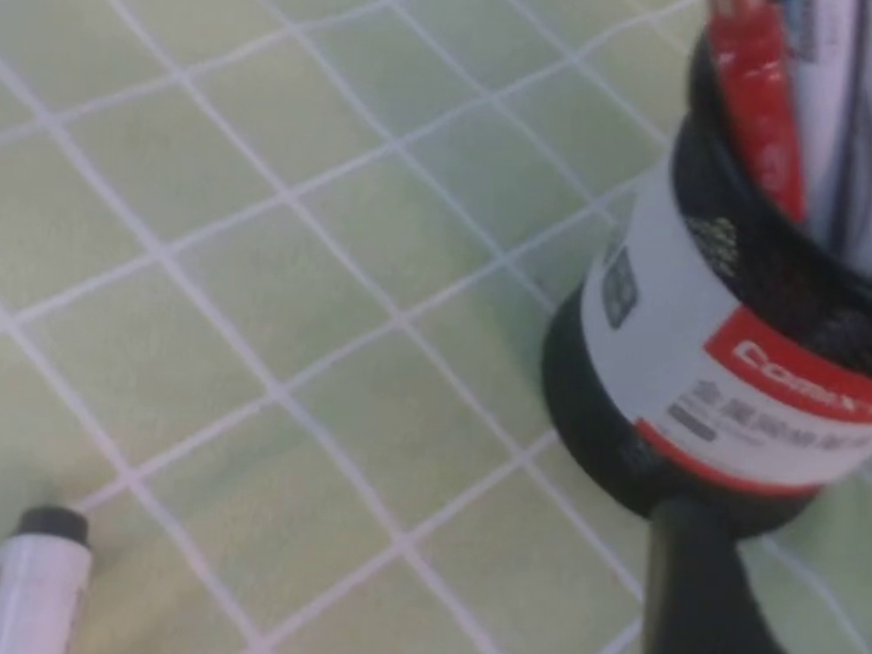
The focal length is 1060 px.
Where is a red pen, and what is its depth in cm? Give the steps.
Pixel: (753, 83)
Opposite edges: (721, 86), (788, 76)
Span in the image = sqrt((788 - 721)**2 + (86 - 76)**2) = 68 px
Real span ~ 1.2 cm
Distance from the camera = focal length * real span / span in the image = 1060 * 1.2 / 68 = 18.7 cm
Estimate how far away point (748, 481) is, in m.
0.25
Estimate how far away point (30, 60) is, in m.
0.28
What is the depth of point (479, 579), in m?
0.25
